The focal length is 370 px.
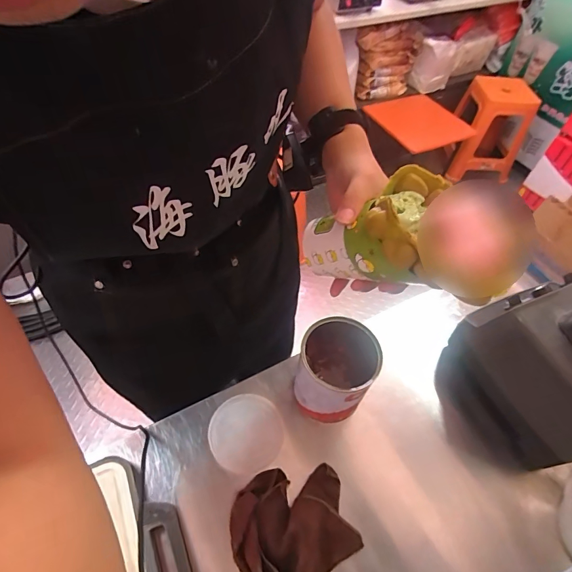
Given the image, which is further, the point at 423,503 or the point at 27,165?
the point at 423,503

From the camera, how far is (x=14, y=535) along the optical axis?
0.724 feet

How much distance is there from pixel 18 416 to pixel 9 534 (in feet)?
0.220

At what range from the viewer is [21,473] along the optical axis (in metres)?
0.235

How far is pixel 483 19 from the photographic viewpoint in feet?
6.360

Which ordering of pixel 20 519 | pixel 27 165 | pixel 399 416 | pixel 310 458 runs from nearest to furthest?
pixel 27 165 → pixel 20 519 → pixel 310 458 → pixel 399 416

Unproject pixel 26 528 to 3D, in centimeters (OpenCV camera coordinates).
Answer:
(-15.7, 14.7, 22.5)

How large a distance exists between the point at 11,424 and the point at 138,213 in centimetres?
15.6

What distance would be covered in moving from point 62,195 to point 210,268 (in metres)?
0.211

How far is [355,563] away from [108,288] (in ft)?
2.338

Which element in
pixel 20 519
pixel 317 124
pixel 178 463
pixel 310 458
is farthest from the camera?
pixel 310 458

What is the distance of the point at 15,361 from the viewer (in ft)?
0.806

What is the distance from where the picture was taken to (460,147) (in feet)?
6.573

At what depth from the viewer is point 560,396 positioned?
0.428 m

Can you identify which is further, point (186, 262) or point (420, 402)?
point (420, 402)

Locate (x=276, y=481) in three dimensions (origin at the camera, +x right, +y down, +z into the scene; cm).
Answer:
(-1.2, 24.3, 46.1)

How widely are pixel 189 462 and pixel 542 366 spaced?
0.452 meters

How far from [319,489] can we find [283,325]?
328mm

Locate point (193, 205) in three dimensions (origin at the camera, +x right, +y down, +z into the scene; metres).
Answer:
(-0.072, -0.063, 0.288)

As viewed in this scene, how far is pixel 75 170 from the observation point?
0.215 m

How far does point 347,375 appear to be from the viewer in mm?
501

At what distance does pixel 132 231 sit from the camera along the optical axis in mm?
264

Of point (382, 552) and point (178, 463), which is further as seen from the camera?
point (382, 552)
